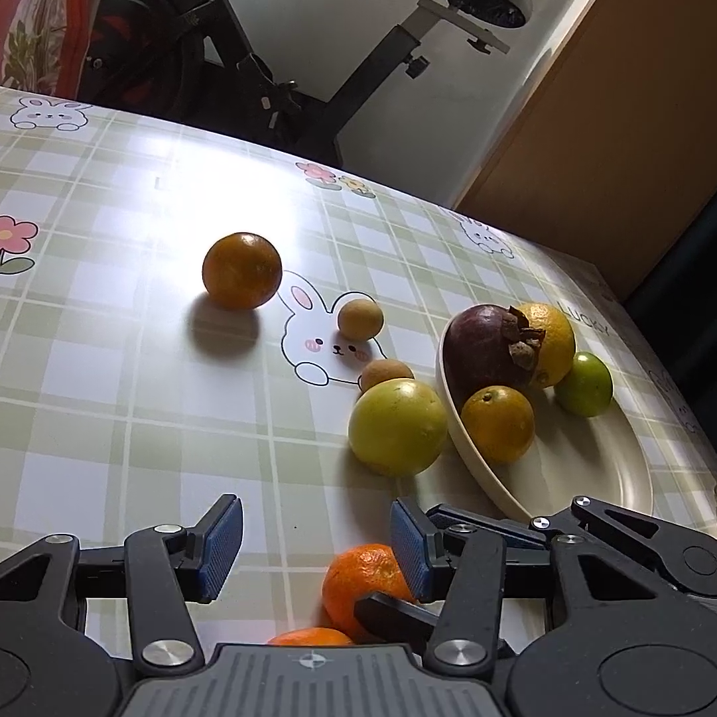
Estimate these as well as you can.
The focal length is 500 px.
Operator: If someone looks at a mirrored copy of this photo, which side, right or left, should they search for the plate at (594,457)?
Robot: Left.
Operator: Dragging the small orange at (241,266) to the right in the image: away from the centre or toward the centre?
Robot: Toward the centre.
